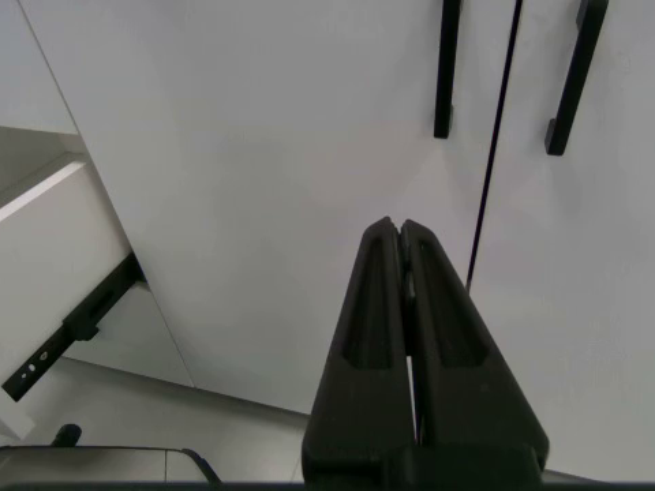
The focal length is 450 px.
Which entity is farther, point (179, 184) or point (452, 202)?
point (179, 184)

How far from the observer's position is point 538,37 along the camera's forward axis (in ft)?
0.851

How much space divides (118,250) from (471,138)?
42.3 cm

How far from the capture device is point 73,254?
0.488 metres

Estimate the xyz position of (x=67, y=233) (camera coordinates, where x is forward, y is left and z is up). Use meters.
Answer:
(0.477, 0.263, 0.012)

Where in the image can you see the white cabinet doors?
(343, 164)

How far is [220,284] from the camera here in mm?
515

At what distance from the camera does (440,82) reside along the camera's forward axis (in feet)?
0.870

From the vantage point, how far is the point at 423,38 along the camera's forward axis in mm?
282

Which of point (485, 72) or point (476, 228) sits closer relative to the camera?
point (485, 72)

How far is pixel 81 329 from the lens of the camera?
0.502 metres

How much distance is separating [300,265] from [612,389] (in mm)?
333

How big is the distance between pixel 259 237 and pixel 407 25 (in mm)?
244

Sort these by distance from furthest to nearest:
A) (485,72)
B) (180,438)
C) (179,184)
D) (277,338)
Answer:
(180,438) → (277,338) → (179,184) → (485,72)

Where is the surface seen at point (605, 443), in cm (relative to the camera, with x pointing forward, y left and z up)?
(47.1, -31.3, -22.4)

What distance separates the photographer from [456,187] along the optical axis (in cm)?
33.9

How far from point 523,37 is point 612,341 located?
0.923 feet

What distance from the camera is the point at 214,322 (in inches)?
22.35
